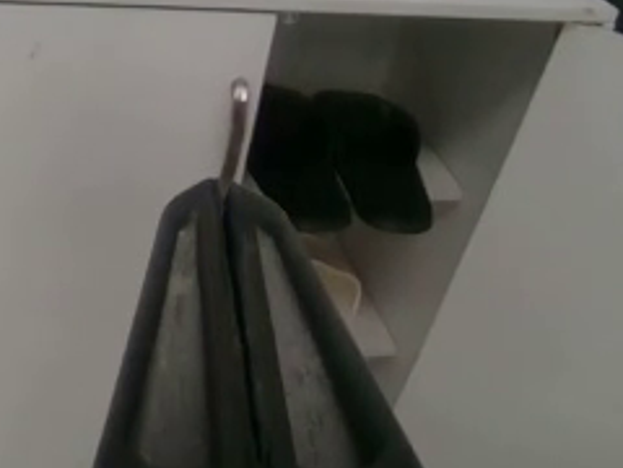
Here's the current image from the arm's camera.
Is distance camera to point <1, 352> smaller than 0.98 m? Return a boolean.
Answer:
true
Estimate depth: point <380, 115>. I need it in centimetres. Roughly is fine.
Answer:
Roughly 83 cm from the viewpoint.
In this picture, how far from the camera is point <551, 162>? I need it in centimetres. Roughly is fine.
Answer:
That's 70 cm.
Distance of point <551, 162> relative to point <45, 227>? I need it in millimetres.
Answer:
About 392 mm.
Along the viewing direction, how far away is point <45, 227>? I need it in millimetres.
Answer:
Approximately 586 mm.
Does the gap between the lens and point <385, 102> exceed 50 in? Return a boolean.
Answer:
false
